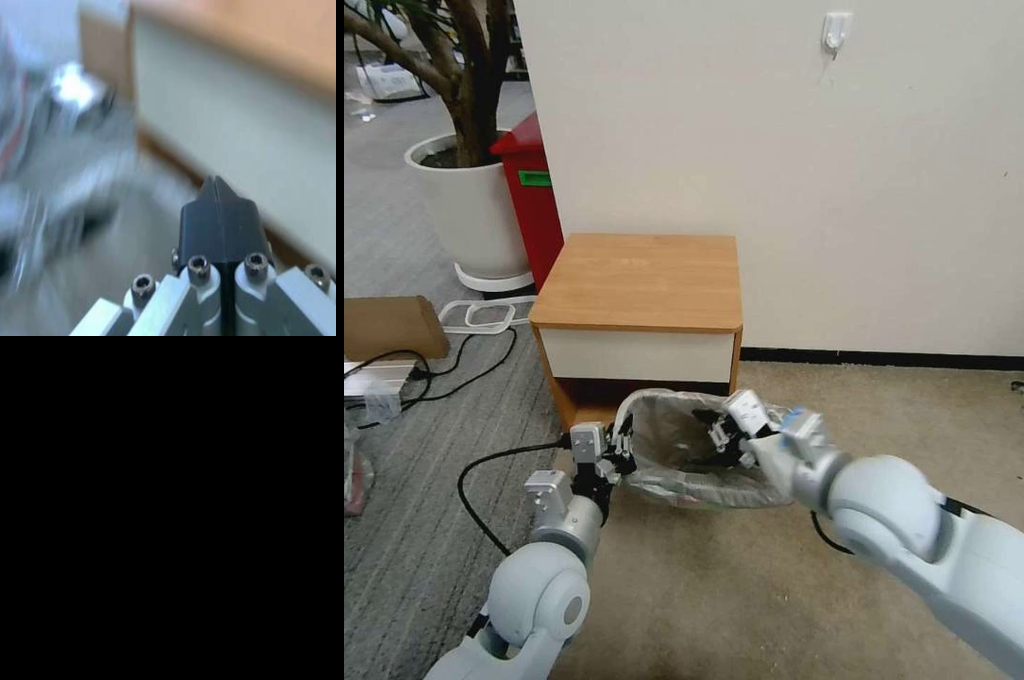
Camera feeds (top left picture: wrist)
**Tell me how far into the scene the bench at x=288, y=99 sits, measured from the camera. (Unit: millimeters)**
About 294 millimeters.

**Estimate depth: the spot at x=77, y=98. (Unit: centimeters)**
About 104.0 centimeters.

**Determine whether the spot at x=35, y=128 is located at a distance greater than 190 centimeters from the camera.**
Nope.

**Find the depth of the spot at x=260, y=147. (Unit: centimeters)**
About 34.7 centimeters.

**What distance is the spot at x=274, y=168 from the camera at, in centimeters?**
About 34.4 centimeters.

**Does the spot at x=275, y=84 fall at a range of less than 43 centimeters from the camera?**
Yep.

